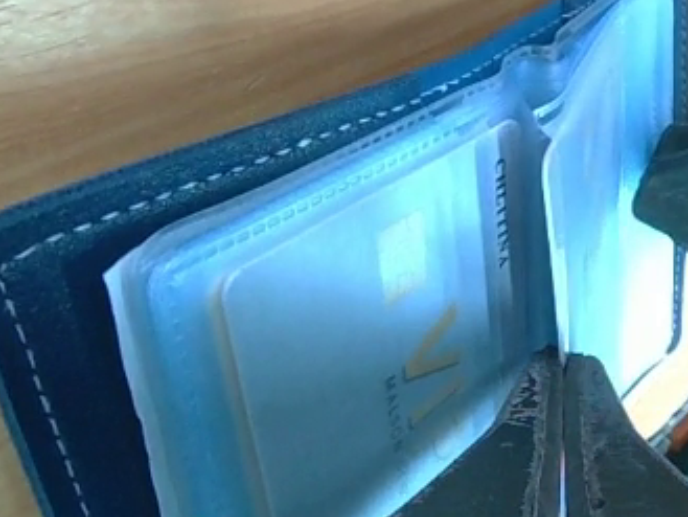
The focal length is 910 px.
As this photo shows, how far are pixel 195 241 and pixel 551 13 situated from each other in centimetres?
9.3

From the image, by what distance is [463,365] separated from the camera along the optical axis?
0.435ft

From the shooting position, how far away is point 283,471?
0.115 metres

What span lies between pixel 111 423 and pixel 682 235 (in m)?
0.109

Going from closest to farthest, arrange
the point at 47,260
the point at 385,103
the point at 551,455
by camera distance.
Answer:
the point at 551,455 → the point at 47,260 → the point at 385,103

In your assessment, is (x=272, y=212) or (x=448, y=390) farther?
(x=448, y=390)

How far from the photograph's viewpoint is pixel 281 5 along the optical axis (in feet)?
0.437

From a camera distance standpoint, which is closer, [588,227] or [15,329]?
[15,329]

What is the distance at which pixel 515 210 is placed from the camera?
0.131m

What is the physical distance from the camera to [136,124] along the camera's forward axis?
0.126 meters

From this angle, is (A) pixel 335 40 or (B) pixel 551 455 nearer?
(B) pixel 551 455

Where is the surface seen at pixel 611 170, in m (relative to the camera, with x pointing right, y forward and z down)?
(0.051, 0.167, -0.017)

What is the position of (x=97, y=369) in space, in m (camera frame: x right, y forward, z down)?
(-0.028, 0.117, 0.013)

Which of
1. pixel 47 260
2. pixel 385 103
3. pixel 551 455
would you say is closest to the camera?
pixel 551 455

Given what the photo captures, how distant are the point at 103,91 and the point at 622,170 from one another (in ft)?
0.319

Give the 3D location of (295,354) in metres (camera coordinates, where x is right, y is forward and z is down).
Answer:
(-0.005, 0.112, 0.011)

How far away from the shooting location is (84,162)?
12.4cm

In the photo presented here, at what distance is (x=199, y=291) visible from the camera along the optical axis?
10.2cm

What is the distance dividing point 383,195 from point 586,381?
0.038 metres

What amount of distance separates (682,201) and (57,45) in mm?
109

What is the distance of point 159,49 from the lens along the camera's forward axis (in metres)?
0.125

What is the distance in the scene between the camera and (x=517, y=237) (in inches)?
5.22
